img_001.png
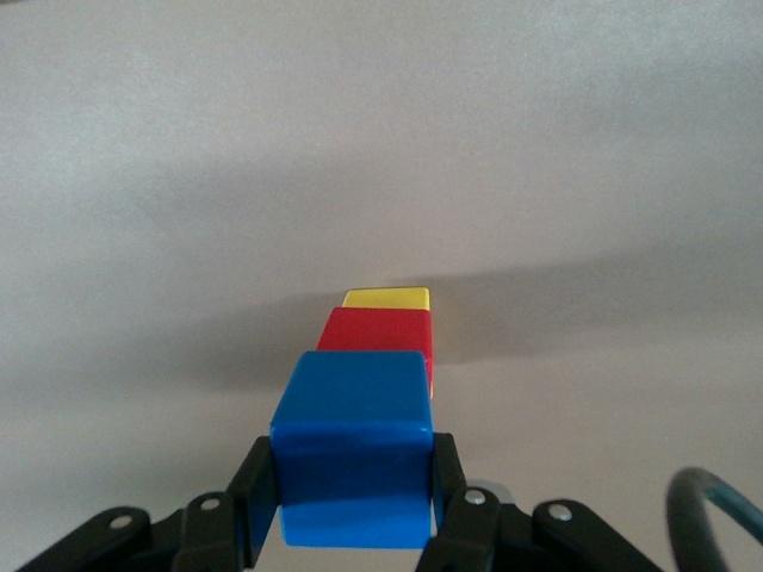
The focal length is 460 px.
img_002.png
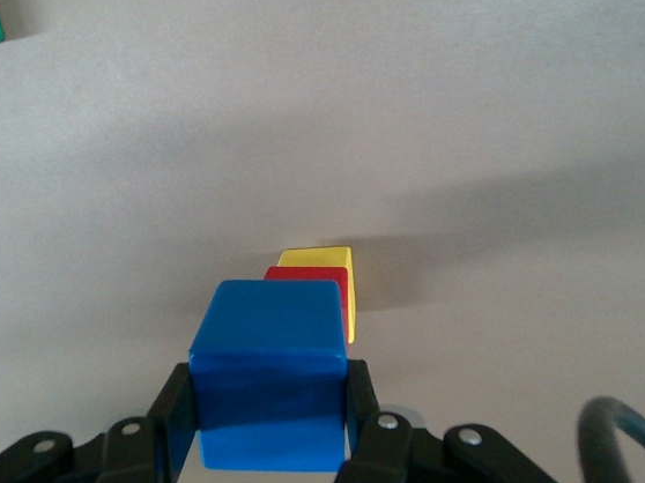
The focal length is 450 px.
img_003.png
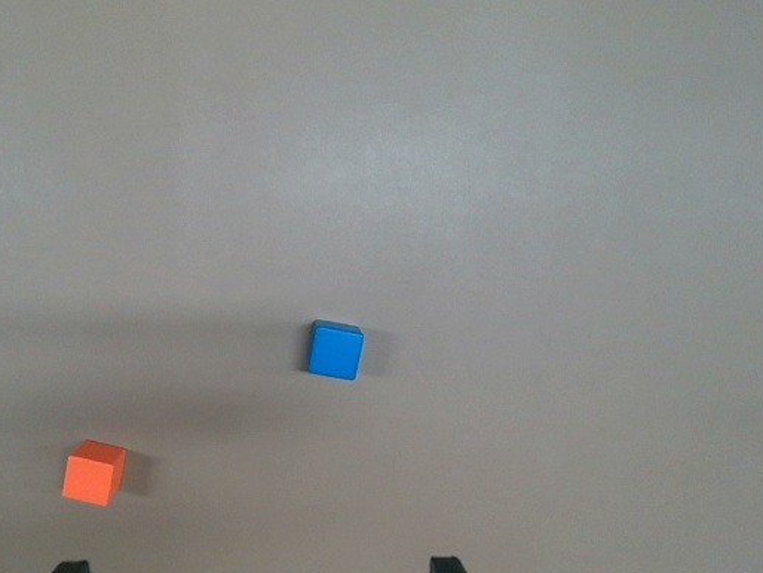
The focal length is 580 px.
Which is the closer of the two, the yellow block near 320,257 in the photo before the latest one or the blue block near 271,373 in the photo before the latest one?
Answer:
the blue block
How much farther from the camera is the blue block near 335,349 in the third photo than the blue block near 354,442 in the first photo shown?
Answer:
448mm
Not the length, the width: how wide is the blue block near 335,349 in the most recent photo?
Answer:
approx. 53mm
